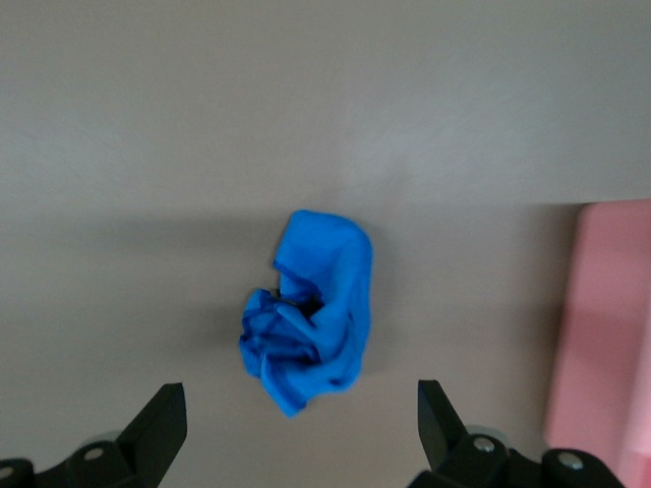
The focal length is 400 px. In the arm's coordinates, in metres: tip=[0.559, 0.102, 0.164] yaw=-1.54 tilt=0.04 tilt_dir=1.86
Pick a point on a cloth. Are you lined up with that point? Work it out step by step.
Cloth: pixel (303, 338)
Where the gripper would land: (318, 303)
Gap right in the image ≈ -0.011 m
Gap up in the image ≈ -0.026 m
Image right, in the arm's axes = (cos(yaw), sin(yaw)) = (cos(-1.54), sin(-1.54)) = (0.031, -1.000)
Image up, in the arm's axes = (-sin(yaw), cos(yaw)) = (1.000, 0.031)
Move = gap right × image right + gap up × image up = -0.011 × (0.031, -1.000) + (-0.026) × (1.000, 0.031) = (-0.026, 0.010) m
Goal = tip + move = (0.559, 0.102) + (-0.026, 0.010) = (0.533, 0.112) m
Distance to move = √((-0.026)² + 0.010²) = 0.028 m
Lined up (within 0.02 m)? 0.028 ≥ 0.02, so no
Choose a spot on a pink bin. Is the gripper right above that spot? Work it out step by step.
Pink bin: pixel (600, 399)
Where the gripper would land: (318, 303)
Gap right in the image ≈ 0.201 m
Gap up in the image ≈ -0.065 m
Image right, in the arm's axes = (cos(yaw), sin(yaw)) = (cos(-1.54), sin(-1.54)) = (0.031, -1.000)
Image up, in the arm's axes = (-sin(yaw), cos(yaw)) = (1.000, 0.031)
Move = gap right × image right + gap up × image up = 0.201 × (0.031, -1.000) + (-0.065) × (1.000, 0.031) = (-0.059, -0.203) m
Goal = tip + move = (0.559, 0.102) + (-0.059, -0.203) = (0.500, -0.101) m
Distance to move = √((-0.059)² + (-0.203)²) = 0.211 m
Lined up (within 0.02 m)? 0.211 ≥ 0.02, so no
